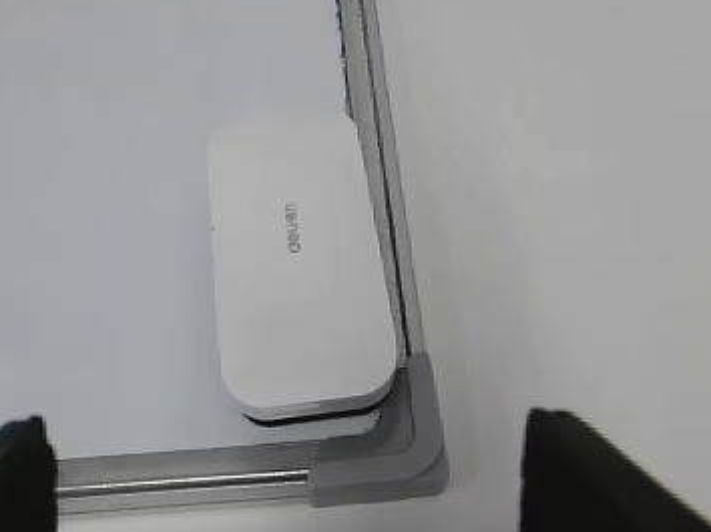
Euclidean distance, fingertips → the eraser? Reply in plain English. The fingertips are 9.1 inches from the eraser.
